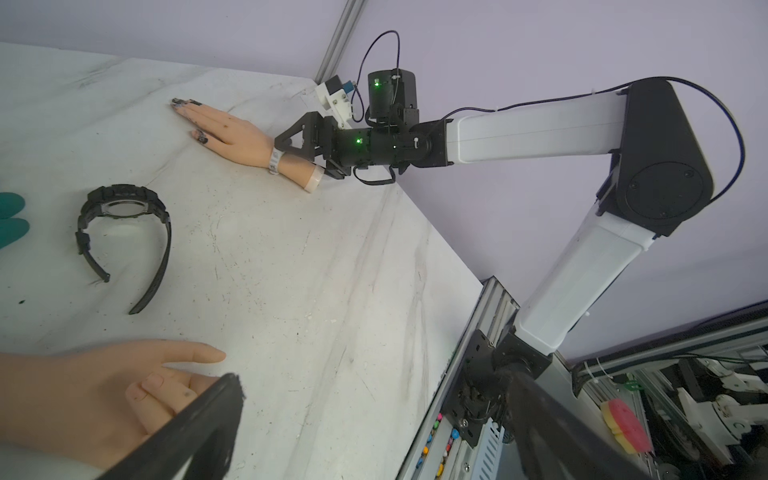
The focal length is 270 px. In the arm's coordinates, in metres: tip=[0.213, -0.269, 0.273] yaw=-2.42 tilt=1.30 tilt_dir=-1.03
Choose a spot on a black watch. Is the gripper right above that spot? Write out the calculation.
Black watch: at (120, 207)
Going straight down, the gripper lands at: (227, 470)
Gap right in the image ≈ -0.199 m
Gap up in the image ≈ 0.213 m
Image right, in the arm's axes = (cos(yaw), sin(yaw)) = (cos(-2.42), sin(-2.42)) = (-0.751, -0.661)
Image up, in the arm's axes = (-sin(yaw), cos(yaw)) = (0.661, -0.751)
Move = gap right · image right + gap up · image up = -0.199 · (-0.751, -0.661) + 0.213 · (0.661, -0.751) = (0.290, -0.028) m
Target = tip + move = (0.213, -0.269) + (0.290, -0.028) = (0.503, -0.297) m
Length of the move = √(0.290² + (-0.028)²) = 0.291 m
Lined up (within 0.02 m)? 0.291 ≥ 0.02, so no
